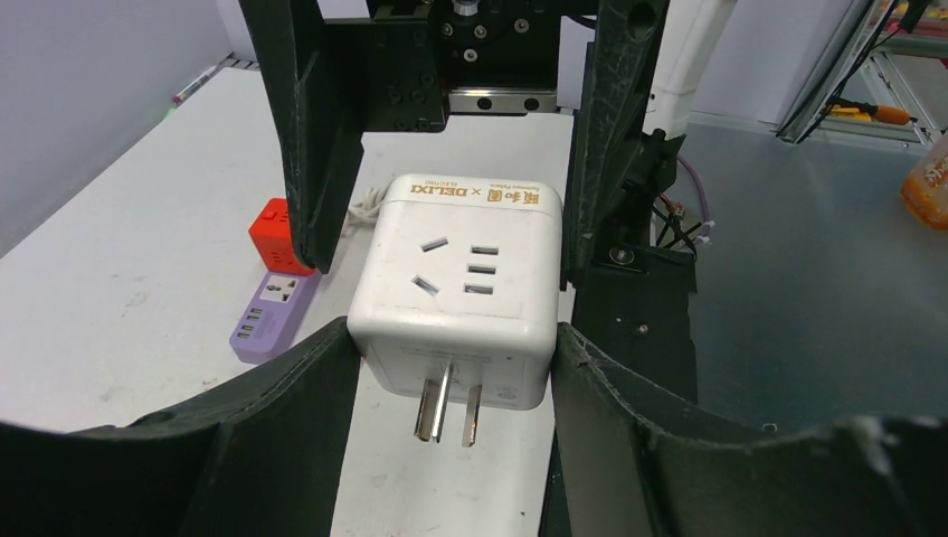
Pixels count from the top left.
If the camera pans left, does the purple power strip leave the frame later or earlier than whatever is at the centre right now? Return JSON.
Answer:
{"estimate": "later"}
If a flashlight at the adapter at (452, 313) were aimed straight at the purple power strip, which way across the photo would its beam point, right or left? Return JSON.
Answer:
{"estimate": "left"}
